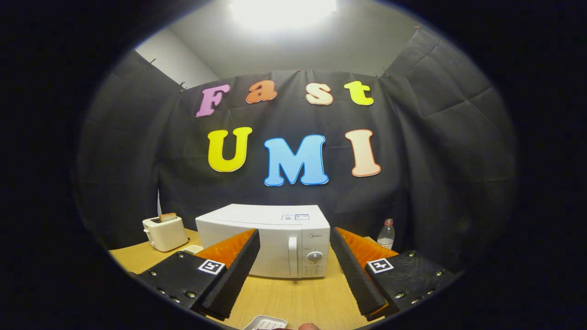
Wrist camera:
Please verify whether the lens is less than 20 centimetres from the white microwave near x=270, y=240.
No
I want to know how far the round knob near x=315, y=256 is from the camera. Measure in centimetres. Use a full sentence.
The scene depth at the round knob near x=315, y=256 is 33.1 centimetres.
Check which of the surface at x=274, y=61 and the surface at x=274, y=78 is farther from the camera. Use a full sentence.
Given the surface at x=274, y=61 and the surface at x=274, y=78, the farther one from the lens is the surface at x=274, y=61.
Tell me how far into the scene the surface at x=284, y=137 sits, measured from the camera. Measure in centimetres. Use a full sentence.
The distance between the lens and the surface at x=284, y=137 is 83.3 centimetres.
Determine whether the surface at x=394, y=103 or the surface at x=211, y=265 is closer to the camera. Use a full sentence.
Of the surface at x=394, y=103 and the surface at x=211, y=265, the lower depth value goes to the surface at x=211, y=265.
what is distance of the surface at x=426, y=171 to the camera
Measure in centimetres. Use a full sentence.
The photo places the surface at x=426, y=171 at a depth of 51.9 centimetres.
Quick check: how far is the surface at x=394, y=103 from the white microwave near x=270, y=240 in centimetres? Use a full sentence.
The surface at x=394, y=103 and the white microwave near x=270, y=240 sit about 102.2 centimetres from each other.
